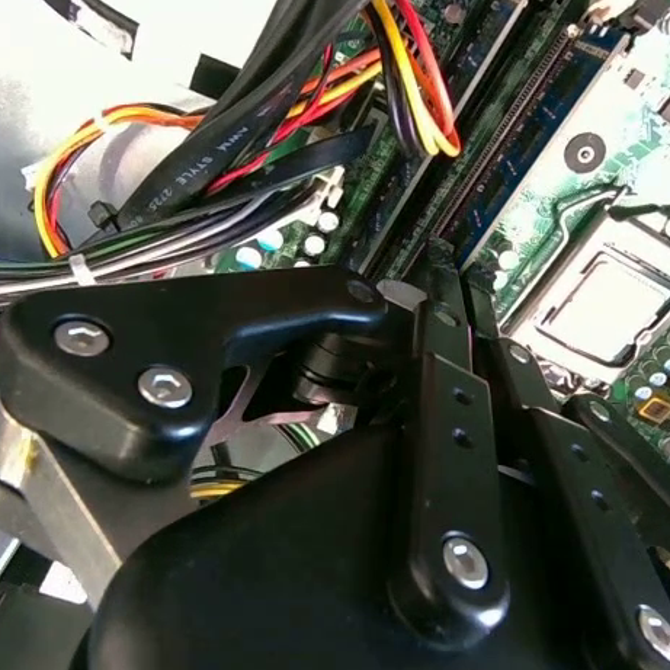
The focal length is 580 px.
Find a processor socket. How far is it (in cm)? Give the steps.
Pixel: (606, 300)
Edges: (548, 360), (666, 238)
Size in pixels = √((666 - 548)² + (360 - 238)²) = 170 px
Real size ≈ 5.4 cm
Depth = focal length · real size / size in pixels = 580 · 5.4 / 170 = 18.4 cm
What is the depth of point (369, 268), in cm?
17.5
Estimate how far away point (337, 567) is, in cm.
6.4
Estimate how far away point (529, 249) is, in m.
0.18
